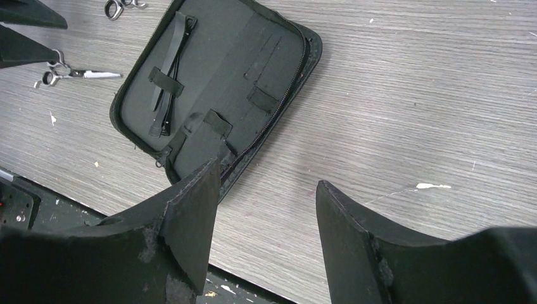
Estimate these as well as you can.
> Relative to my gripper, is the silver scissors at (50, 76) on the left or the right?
left
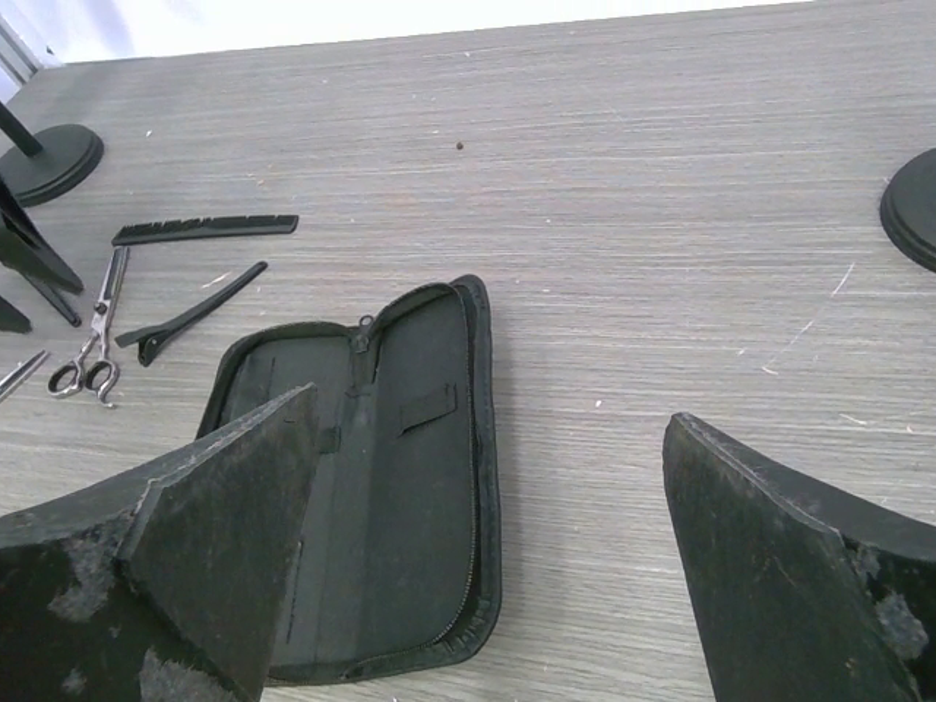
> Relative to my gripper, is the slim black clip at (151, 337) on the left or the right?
left
